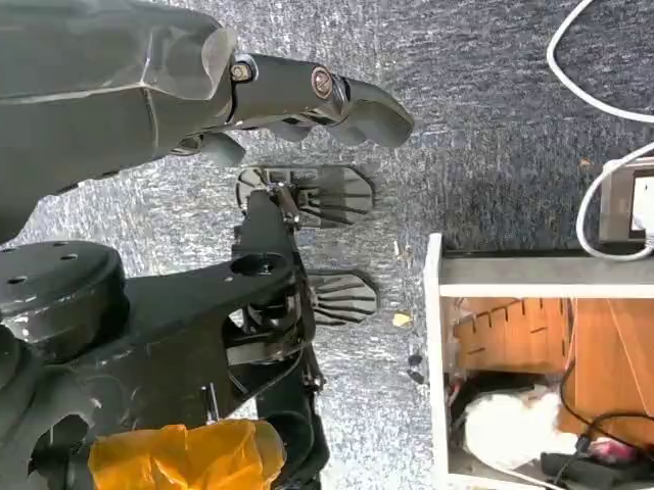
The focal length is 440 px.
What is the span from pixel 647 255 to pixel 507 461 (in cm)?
34.3

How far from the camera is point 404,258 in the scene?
28.36 inches

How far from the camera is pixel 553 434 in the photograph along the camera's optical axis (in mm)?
635

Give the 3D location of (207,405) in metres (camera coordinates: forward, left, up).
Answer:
(0.298, 0.083, -0.112)

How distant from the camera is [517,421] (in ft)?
2.104

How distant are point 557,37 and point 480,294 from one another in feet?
1.080

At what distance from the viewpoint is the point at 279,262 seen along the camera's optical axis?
1.223 feet

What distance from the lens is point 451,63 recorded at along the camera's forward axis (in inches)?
23.59

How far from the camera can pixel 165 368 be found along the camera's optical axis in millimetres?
266

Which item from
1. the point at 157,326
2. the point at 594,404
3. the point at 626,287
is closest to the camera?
the point at 157,326

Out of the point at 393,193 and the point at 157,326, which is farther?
the point at 393,193

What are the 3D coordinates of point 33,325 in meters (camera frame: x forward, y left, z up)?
(0.212, 0.150, -0.041)

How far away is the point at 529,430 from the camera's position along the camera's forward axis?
638 mm

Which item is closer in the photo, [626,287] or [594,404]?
[626,287]

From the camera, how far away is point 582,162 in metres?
0.592

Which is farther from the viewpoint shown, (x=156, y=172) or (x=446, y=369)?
(x=156, y=172)

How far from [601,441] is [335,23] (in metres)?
0.698

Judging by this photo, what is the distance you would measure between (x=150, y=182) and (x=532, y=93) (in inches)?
26.13

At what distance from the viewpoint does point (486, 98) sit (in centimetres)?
60.1

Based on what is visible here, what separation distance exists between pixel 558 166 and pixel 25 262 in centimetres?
61.4

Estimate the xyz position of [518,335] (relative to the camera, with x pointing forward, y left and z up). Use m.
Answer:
(0.672, -0.285, -0.135)

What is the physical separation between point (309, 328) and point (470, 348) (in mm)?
427

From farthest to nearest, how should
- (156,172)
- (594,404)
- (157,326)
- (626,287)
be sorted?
(156,172), (594,404), (626,287), (157,326)
